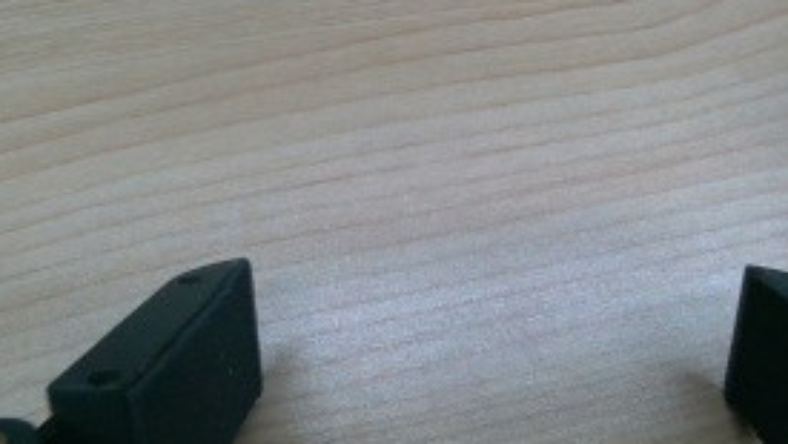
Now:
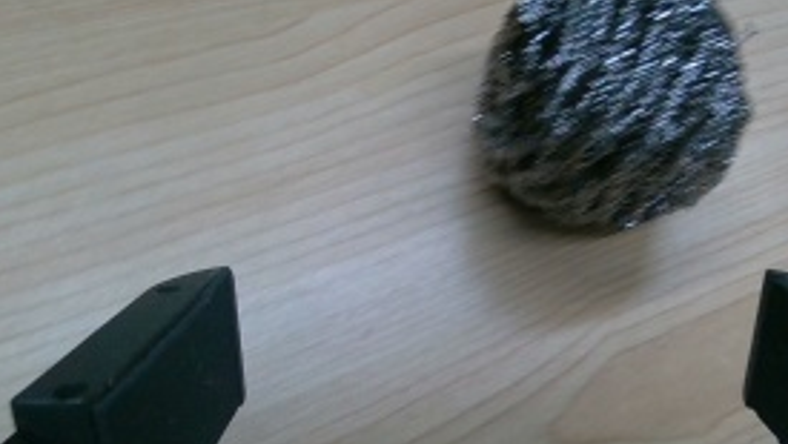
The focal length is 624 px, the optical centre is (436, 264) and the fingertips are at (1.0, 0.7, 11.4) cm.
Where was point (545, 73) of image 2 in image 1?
out of view
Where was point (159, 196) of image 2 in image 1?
[513, 164]
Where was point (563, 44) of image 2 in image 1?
out of view
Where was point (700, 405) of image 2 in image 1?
out of view
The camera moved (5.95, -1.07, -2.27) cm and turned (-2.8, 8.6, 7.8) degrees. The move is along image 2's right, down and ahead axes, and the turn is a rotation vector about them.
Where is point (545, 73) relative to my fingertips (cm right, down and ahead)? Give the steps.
Same point in image 1: out of view, so can't triangulate
Depth ~ 11.9 cm
Right of the camera = (x - centre x) * depth / focal length = (545 - 436) * 11.9 / 624 = 2.1 cm
Down from the camera = (y - centre y) * depth / focal length = (73 - 264) * 11.9 / 624 = -3.6 cm
From the fingertips = (right, down, depth) - fingertips = (2.1, -3.6, 11.9) - (1.0, 0.7, 11.4) = (1.1, -4.3, 0.5) cm
Is that point where the fingertips would close? no
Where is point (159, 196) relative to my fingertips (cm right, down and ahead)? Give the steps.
Same point in image 1: (513, 164)
Lens distortion: small
Corrected for the turn = (513, 164) rotated by (2.8, -8.6, -7.8) degrees = (403, 130)
Parallax in x = 403 - 159 = 244 px
Pixels from centre = 403 - 436 = -33 px
Depth = (focal length * move right - pixels from centre * move ahead) / parallax = (624 * 5.95 - (-33) * (-2.27)) / 244 = (3712.8 - 74.91) / 244 = 3637.89 / 244 = 14.9 cm
Right of the camera = (x - centre x) * depth / focal length = (159 - 436) * 14.9 / 624 = -6.6 cm
Down from the camera = (y - centre y) * depth / focal length = (196 - 264) * 14.9 / 624 = -1.6 cm
From the fingertips = (right, down, depth) - fingertips = (-6.6, -1.6, 14.9) - (1.0, 0.7, 11.4) = (-7.6, -2.3, 3.5) cm
Is that point where the fingertips would close? no
